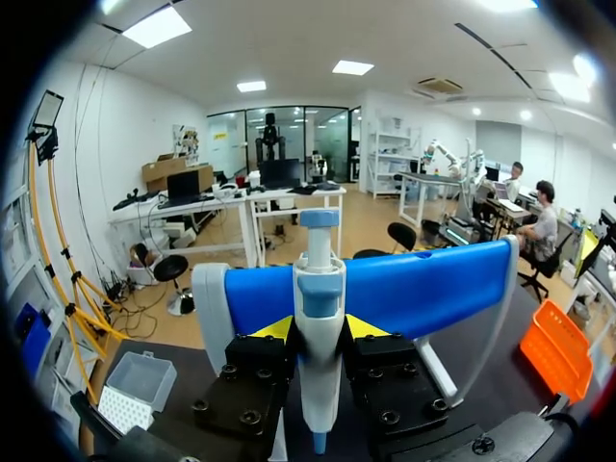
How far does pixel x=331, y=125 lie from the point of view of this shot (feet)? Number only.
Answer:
16.6
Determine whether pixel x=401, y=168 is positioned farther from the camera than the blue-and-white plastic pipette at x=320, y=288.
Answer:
Yep.
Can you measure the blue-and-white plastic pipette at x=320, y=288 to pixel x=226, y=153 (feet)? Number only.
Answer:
19.6
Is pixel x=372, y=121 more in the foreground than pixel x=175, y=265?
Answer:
Nope.
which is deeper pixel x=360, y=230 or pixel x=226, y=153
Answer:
pixel x=226, y=153
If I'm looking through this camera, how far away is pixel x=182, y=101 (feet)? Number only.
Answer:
9.1
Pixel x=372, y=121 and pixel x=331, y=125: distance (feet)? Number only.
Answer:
5.1
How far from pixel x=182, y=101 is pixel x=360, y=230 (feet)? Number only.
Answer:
14.2
